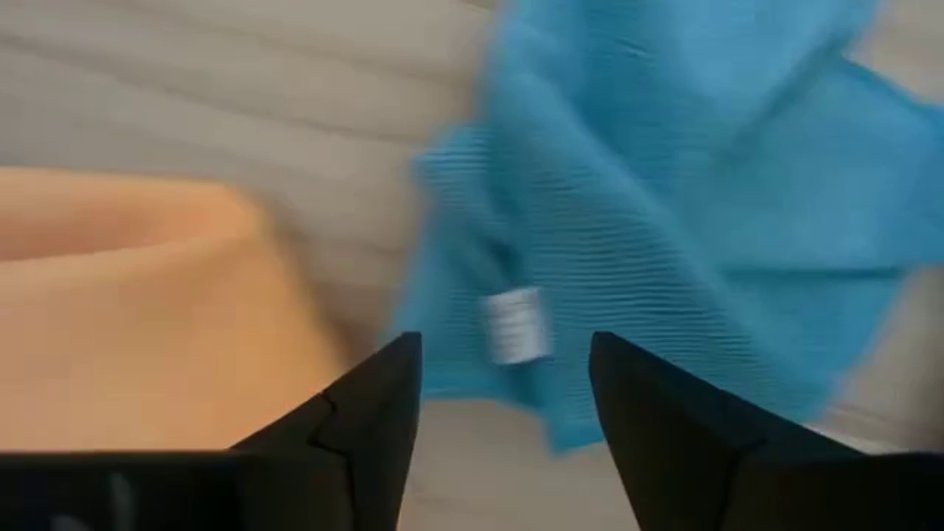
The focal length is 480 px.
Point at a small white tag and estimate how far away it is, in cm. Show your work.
Position in the image: (512, 307)
Edges: (510, 291), (522, 361)
Span in pixels = √((522 − 510)² + (361 − 291)²) = 71 px
Actual span ≈ 2.4 cm
Distance from the camera = focal length × actual span / span in pixels = 480 × 2.4 / 71 = 16.2 cm
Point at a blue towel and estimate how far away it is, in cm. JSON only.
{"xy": [686, 176], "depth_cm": 17.2}
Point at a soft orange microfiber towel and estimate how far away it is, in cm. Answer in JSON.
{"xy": [168, 347], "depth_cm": 15.3}
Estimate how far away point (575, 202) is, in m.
0.158
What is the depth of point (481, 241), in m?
0.165
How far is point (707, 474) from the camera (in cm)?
6.7
